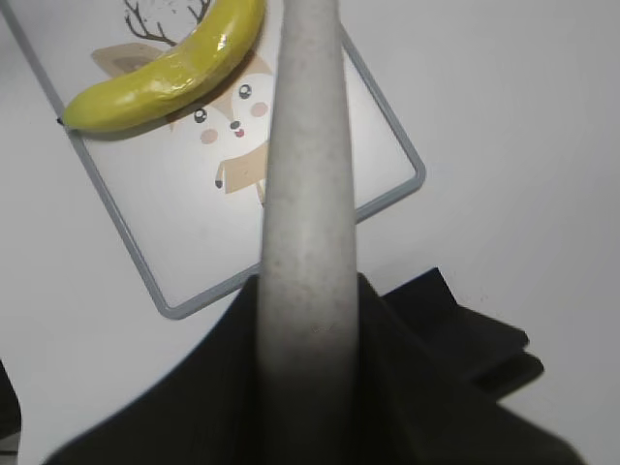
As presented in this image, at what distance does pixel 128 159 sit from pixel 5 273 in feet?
0.413

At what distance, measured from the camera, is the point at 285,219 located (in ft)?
0.309

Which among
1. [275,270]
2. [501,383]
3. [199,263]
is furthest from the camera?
[199,263]

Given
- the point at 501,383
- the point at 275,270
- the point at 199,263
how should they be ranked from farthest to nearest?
the point at 199,263 > the point at 501,383 > the point at 275,270

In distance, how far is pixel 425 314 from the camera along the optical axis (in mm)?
347

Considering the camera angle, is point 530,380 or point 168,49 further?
point 168,49

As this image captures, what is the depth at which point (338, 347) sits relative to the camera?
0.090 metres

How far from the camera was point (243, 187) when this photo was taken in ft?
1.166

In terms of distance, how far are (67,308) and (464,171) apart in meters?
0.313

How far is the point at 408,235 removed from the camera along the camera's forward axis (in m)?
0.354

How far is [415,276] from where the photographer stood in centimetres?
35.2

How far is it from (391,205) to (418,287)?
0.207ft

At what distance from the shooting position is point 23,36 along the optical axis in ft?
1.214

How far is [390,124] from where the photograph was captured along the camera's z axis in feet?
1.171

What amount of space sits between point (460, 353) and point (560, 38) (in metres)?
0.256

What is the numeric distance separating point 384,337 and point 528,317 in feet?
0.992

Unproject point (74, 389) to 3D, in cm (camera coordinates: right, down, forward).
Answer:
(-17.5, 12.9, 35.3)

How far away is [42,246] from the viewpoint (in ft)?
1.183

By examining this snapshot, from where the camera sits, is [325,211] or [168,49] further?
[168,49]

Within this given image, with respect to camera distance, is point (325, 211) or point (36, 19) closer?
point (325, 211)

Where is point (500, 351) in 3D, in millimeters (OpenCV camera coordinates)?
(92, 67, 235)

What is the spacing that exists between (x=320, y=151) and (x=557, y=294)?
31.6 centimetres

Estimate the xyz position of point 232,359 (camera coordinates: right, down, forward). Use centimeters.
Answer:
(-1.4, 2.5, 8.2)
